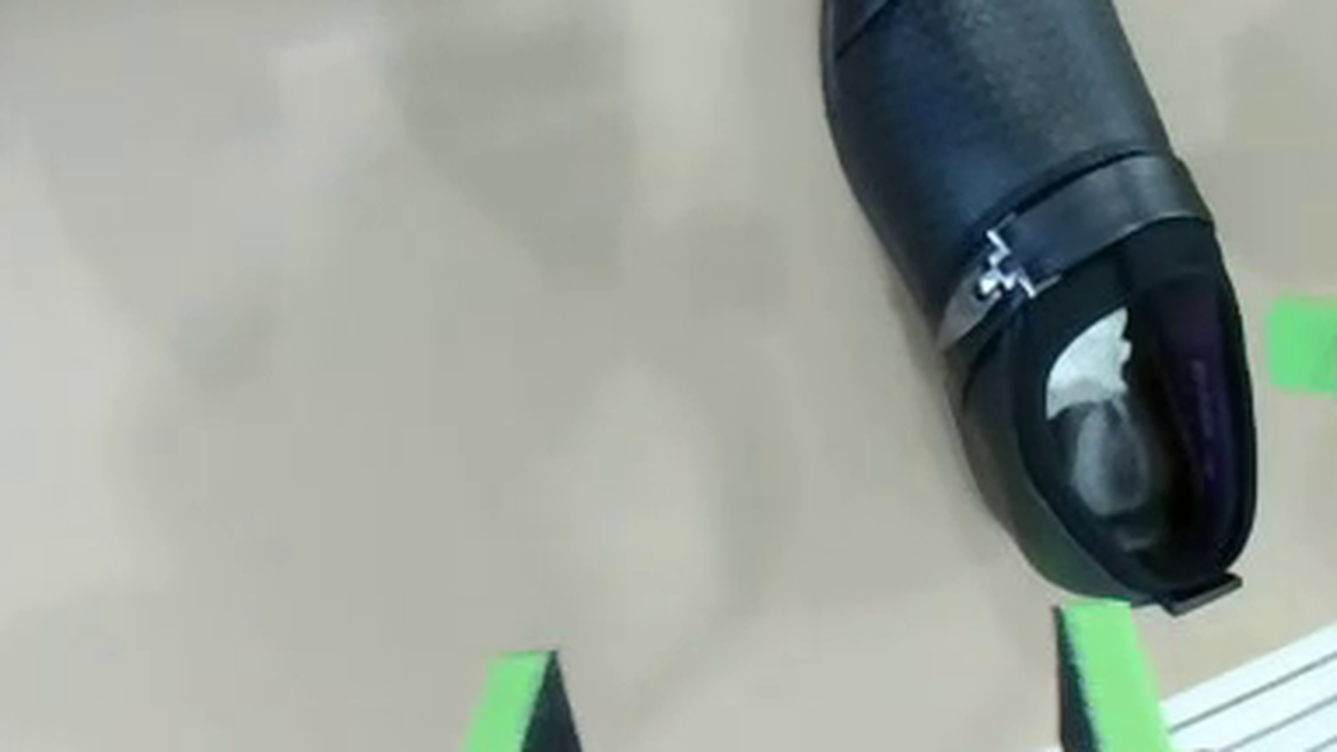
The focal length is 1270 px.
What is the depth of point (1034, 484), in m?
0.360
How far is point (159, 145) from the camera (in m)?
0.349
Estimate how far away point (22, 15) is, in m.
0.328
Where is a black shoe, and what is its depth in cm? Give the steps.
Position in the image: (1023, 190)
Opposite edges: (888, 245), (1162, 130)
Apparent span = √((1162 - 888)² + (245 - 130)²) = 297 px
Real span ≈ 8.9 cm
Depth = focal length · real span / apparent span = 1270 · 8.9 / 297 = 38.1 cm
